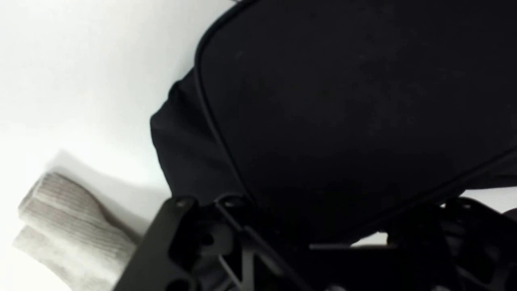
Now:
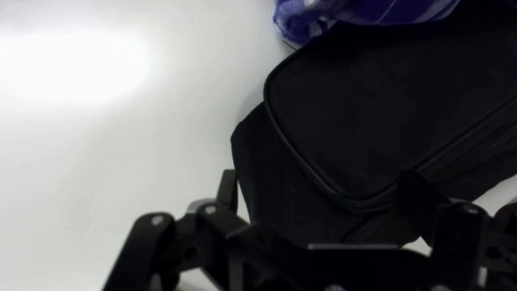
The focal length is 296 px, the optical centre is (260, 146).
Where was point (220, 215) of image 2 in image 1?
on the gripper
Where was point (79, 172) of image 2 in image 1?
out of view
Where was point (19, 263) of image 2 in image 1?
out of view
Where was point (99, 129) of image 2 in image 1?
out of view
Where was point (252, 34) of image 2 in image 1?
out of view
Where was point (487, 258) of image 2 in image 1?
on the gripper
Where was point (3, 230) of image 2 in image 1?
out of view
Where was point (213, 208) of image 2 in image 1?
on the gripper
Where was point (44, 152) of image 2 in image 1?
out of view
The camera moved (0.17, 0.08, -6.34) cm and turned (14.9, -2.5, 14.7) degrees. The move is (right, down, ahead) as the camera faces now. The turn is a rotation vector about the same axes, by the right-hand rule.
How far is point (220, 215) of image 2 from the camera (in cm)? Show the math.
Same point in image 1: it moves with the camera, so can't triangulate
Depth ≈ 11.2 cm
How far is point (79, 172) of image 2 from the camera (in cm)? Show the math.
Same point in image 1: out of view, so can't triangulate
Depth ≈ 21.1 cm
